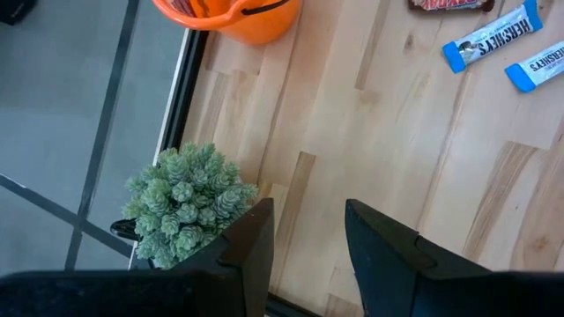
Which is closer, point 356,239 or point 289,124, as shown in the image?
point 356,239

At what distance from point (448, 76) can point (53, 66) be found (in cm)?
212.0

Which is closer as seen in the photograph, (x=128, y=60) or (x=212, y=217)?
(x=212, y=217)

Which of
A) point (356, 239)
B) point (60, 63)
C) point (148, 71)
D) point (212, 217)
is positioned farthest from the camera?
point (60, 63)

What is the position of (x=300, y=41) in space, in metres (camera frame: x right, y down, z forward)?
(0.022, -0.159, 0.380)

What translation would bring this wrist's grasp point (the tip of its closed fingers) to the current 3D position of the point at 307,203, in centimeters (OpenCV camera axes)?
(2.1, 3.8, 27.1)

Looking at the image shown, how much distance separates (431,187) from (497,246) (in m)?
0.093

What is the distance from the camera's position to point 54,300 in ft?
0.117

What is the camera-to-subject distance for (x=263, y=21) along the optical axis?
1.042ft

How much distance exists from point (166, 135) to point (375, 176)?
0.303 m

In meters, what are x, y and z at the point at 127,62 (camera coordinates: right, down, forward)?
(-0.841, -0.531, 1.515)

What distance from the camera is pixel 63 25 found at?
1649 millimetres

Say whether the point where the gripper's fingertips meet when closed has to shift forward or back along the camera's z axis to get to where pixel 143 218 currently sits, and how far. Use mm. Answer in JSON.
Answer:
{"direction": "forward", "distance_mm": 184}

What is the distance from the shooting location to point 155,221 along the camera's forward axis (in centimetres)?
29.3

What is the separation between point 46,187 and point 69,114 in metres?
0.473

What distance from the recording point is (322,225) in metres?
0.375

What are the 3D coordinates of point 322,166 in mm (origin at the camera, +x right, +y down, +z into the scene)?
(50, 7, 374)

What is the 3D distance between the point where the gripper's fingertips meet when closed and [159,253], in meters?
0.260

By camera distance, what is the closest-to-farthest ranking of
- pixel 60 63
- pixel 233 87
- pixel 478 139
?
pixel 478 139 < pixel 233 87 < pixel 60 63

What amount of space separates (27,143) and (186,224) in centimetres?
210.2

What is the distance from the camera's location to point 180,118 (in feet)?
1.385

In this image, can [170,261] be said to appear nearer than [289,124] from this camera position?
Yes

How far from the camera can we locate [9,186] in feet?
5.937

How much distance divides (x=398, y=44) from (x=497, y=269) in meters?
0.283

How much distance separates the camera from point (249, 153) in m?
0.404

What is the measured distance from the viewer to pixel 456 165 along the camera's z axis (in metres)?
0.328

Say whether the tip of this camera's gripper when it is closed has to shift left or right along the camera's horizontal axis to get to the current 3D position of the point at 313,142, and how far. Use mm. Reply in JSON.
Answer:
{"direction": "right", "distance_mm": 28}
